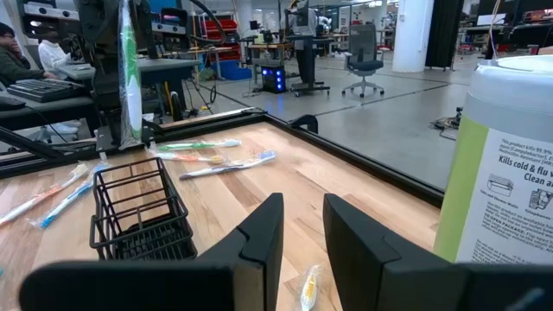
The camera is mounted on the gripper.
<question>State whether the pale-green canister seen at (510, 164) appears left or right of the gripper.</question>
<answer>right</answer>
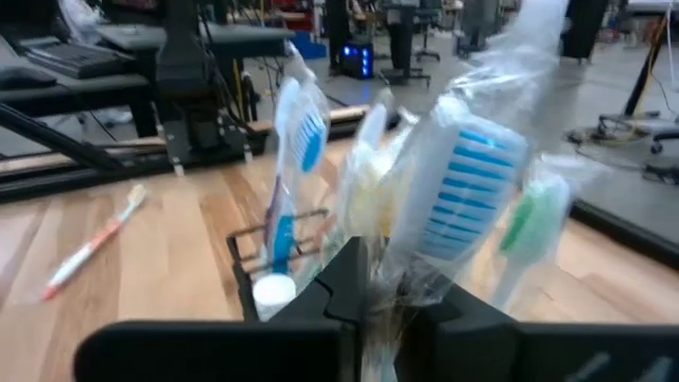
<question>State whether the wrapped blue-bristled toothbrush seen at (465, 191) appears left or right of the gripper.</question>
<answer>right</answer>
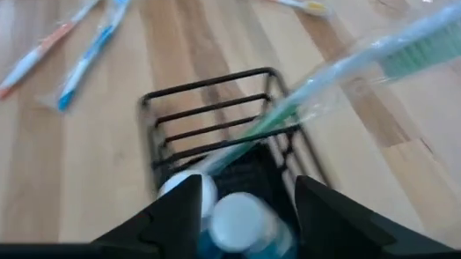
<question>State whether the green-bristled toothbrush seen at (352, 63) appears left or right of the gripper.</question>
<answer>right</answer>
